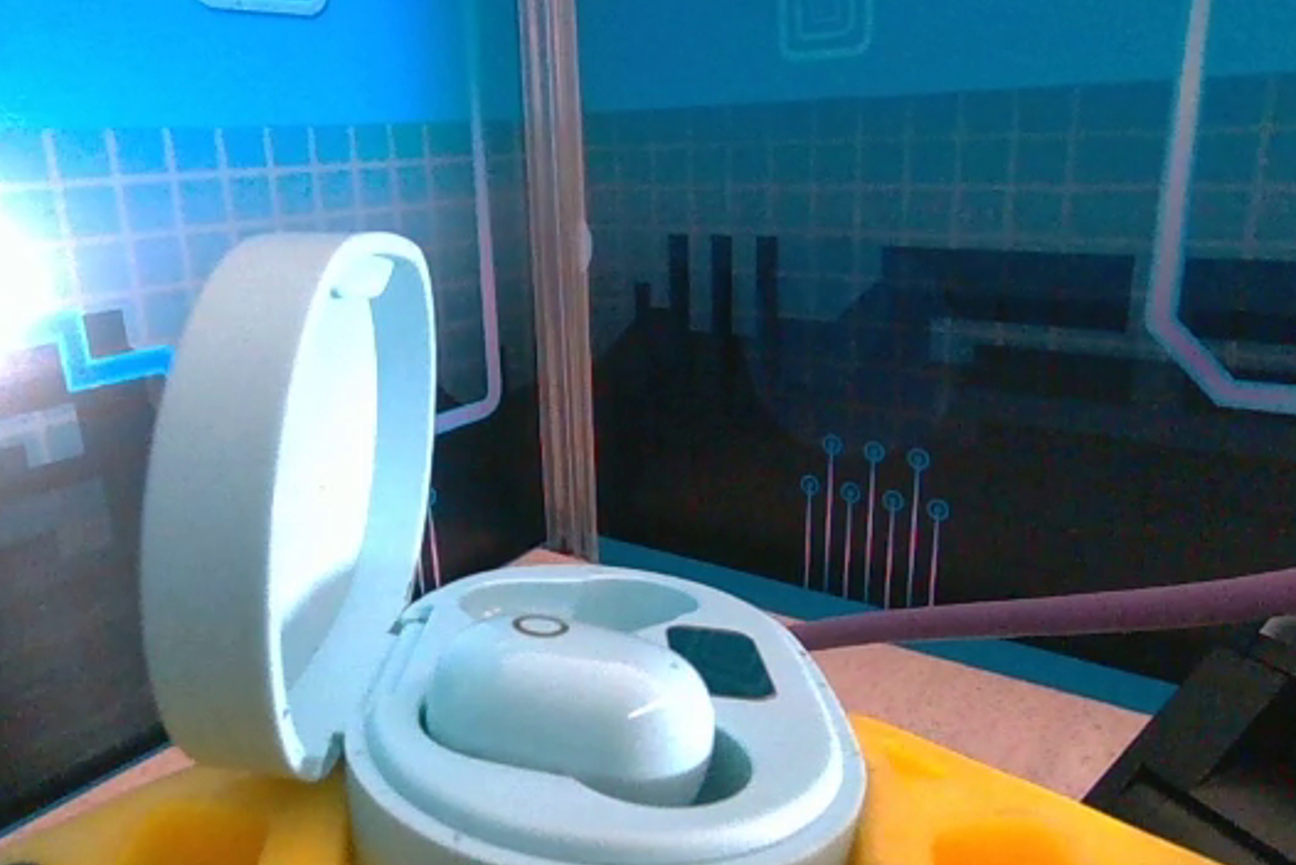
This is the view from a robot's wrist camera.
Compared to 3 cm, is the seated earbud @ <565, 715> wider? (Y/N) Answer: N
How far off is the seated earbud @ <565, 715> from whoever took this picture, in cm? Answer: 7.2 cm
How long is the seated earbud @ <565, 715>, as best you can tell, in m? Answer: 0.023 m
